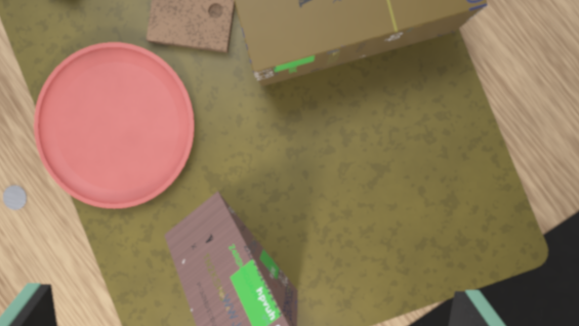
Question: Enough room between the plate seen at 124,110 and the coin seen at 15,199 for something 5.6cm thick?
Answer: Nope

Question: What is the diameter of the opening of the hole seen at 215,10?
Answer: 1.4cm

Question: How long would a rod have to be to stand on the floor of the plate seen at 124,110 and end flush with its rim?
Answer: 0.9cm

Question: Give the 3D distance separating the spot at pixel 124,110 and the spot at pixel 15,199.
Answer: 14.2cm

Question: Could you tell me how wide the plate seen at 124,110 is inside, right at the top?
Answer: 14.7cm

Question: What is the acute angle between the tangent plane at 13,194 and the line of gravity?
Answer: 90 deg

